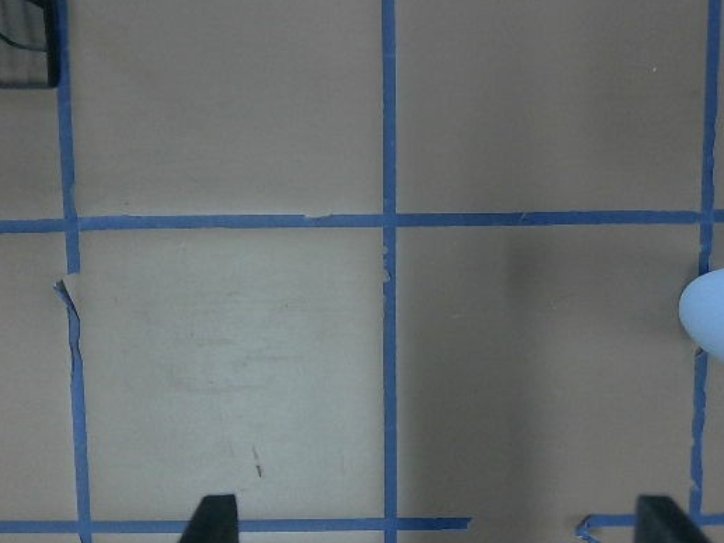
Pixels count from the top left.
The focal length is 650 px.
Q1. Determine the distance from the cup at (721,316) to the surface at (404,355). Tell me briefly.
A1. Straight line: 8.7 inches.

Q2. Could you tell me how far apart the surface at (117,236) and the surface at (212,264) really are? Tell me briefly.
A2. Somewhere around 2.9 inches.

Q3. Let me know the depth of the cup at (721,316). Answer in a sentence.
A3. It's roughly 16.3 inches from the lens.

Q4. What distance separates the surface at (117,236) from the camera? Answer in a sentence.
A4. The surface at (117,236) sits about 19.6 inches away.

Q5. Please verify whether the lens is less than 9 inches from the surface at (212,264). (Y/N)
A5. N

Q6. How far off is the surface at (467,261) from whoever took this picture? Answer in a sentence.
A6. The surface at (467,261) sits about 19.4 inches away.

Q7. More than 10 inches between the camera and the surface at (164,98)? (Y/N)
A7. Y

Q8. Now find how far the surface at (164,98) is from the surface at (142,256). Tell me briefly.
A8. Somewhere around 4.7 inches.

